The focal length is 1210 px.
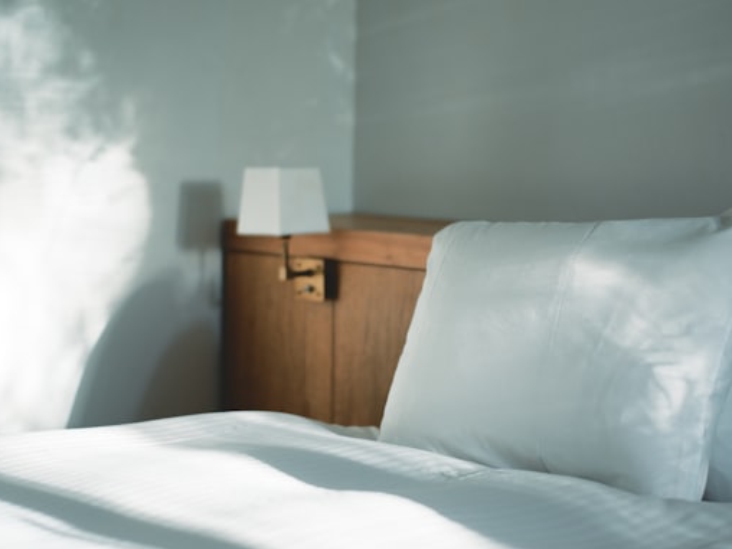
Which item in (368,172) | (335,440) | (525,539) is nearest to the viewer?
(525,539)

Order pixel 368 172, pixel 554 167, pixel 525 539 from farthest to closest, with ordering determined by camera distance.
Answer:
pixel 368 172 → pixel 554 167 → pixel 525 539

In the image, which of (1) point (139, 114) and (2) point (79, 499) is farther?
(1) point (139, 114)

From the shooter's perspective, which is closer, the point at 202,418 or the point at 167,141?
the point at 202,418

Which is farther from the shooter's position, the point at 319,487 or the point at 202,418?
the point at 202,418

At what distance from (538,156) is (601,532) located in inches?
61.5

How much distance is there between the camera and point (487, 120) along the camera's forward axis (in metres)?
3.01

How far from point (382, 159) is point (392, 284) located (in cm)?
72

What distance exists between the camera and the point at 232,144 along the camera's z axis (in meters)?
3.23

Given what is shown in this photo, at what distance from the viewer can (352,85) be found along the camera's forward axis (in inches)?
135

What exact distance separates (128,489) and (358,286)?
1205mm

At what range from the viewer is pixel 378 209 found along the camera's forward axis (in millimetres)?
3363

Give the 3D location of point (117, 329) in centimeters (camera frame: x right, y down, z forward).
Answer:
(-63, 14, 310)

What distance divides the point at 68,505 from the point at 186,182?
5.35 ft

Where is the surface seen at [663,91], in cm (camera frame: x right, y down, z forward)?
(63, -39, 256)

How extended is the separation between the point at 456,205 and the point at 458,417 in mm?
1290

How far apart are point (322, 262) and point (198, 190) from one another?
1.65ft

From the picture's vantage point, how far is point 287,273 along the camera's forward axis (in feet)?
9.68

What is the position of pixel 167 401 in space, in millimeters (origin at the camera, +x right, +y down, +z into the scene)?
(-516, 331, 3199)

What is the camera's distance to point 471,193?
3.05 metres

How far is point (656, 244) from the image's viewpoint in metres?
1.80

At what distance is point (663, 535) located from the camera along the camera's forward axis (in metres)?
1.42

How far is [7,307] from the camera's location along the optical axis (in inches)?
115
